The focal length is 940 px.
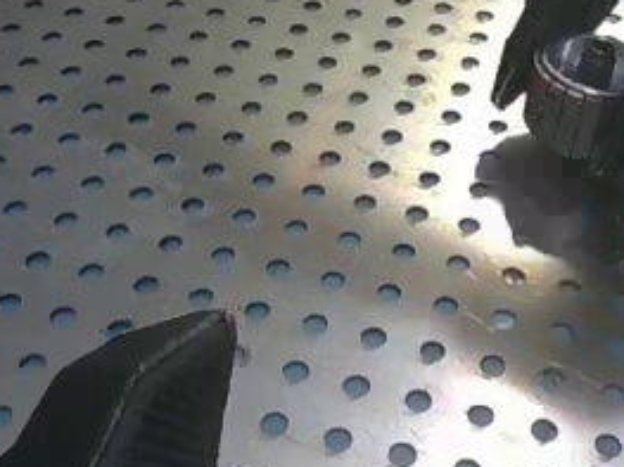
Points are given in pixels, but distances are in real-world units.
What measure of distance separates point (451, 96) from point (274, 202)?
0.072 meters

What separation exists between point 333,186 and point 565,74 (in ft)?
0.240

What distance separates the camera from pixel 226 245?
248mm

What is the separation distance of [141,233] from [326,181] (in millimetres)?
52

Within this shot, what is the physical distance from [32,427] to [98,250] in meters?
0.173

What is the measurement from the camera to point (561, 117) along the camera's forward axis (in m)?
0.253

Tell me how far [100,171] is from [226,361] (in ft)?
0.581

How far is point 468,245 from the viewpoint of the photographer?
0.806 ft

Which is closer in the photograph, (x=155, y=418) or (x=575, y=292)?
(x=155, y=418)

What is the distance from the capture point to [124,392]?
3.20 inches

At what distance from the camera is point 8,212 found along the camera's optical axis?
0.263 meters

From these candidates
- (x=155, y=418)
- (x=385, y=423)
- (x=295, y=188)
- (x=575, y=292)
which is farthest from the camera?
(x=295, y=188)

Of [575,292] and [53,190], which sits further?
[53,190]

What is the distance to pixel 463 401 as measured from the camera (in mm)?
211

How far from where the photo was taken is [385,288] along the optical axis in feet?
0.779

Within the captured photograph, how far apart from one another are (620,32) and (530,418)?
6.66 inches

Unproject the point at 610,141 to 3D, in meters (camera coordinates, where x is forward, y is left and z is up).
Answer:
(0.247, -0.081, 0.025)

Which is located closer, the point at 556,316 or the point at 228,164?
the point at 556,316

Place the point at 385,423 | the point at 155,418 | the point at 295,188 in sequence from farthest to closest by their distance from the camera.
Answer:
the point at 295,188 → the point at 385,423 → the point at 155,418

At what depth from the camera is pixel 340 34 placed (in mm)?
318

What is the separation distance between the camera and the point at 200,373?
0.312 feet

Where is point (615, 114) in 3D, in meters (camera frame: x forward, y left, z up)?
(0.244, -0.081, 0.032)

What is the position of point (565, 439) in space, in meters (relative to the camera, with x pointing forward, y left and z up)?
(0.203, -0.057, -0.046)
